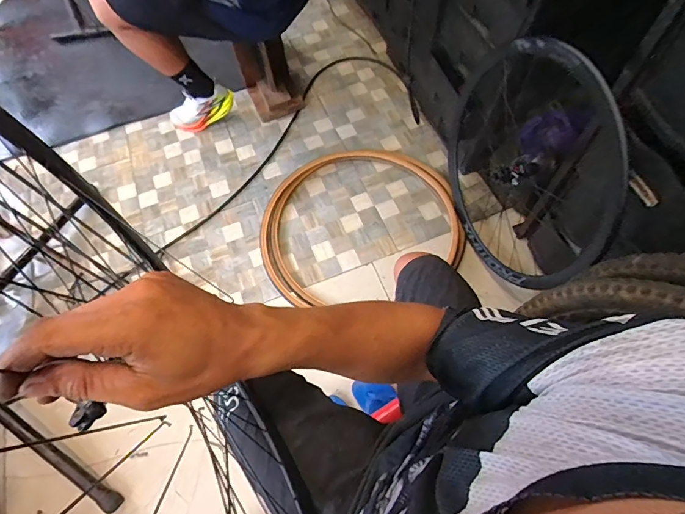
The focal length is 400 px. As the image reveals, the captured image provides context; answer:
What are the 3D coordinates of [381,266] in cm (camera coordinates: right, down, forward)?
(12.4, 3.0, 128.7)

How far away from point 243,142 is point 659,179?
52.13 inches

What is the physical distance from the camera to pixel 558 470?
0.220 metres

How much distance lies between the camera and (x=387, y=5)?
1.566 metres

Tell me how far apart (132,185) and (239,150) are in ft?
1.373

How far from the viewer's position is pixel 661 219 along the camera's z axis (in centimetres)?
76.0

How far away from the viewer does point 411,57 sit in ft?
4.837

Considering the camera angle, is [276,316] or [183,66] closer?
[276,316]

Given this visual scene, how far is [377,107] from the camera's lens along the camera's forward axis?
160.9 cm

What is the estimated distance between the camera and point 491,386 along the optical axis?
330 millimetres

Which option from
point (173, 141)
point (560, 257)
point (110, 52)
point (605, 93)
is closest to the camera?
point (605, 93)

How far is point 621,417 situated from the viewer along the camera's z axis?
9.05 inches

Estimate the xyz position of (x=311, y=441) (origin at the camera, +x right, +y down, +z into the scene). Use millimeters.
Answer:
(-45, 273, 594)

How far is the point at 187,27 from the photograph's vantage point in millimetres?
1226

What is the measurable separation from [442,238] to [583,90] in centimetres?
57.3

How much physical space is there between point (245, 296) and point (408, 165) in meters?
0.723

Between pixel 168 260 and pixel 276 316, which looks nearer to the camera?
pixel 276 316

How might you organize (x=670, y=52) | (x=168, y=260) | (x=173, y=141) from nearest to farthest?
1. (x=670, y=52)
2. (x=168, y=260)
3. (x=173, y=141)

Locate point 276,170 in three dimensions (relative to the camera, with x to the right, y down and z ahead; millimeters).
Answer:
(-242, -315, 1467)

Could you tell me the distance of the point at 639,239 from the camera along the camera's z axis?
2.738ft

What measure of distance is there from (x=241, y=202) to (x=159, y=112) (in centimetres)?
62.6

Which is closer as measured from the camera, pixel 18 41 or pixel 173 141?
pixel 173 141

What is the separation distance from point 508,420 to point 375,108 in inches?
59.26
